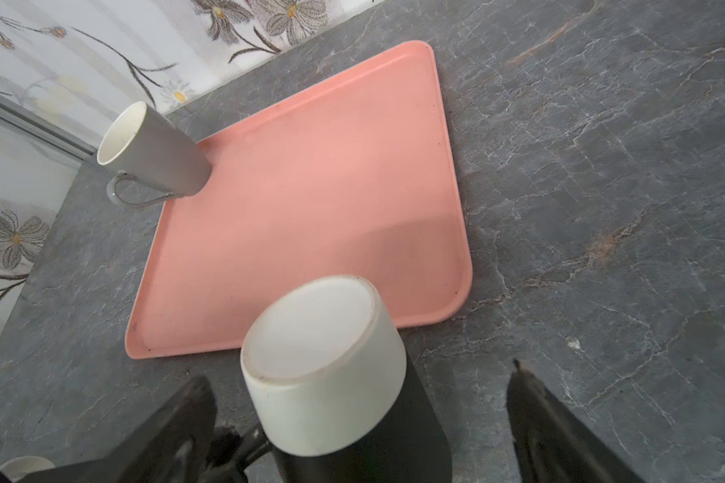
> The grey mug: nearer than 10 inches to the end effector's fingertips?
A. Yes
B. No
B
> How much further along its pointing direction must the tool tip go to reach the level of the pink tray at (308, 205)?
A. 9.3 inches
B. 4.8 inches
A
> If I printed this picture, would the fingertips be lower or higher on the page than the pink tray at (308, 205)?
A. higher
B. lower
B
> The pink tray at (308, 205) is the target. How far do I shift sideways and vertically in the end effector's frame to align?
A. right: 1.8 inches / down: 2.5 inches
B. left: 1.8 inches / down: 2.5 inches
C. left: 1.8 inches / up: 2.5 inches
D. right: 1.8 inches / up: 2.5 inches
B
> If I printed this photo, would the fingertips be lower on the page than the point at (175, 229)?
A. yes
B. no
A
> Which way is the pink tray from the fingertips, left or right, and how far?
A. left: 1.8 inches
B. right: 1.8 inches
A
